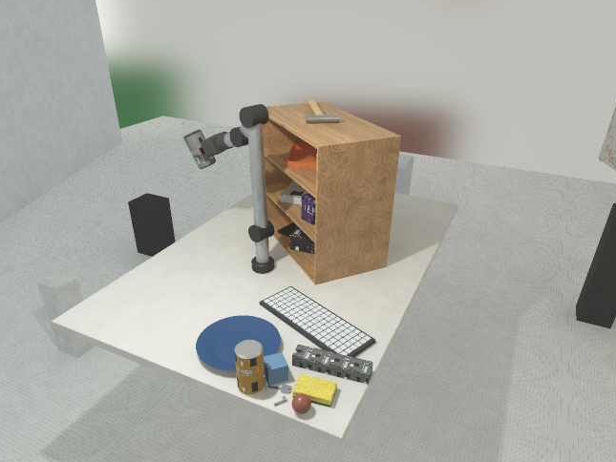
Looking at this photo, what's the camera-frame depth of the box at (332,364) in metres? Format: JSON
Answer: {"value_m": 1.15}
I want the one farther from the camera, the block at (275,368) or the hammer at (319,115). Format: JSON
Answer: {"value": "hammer"}
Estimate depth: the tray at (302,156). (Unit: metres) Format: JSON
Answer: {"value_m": 1.72}
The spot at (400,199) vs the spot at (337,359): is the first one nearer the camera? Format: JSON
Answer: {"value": false}
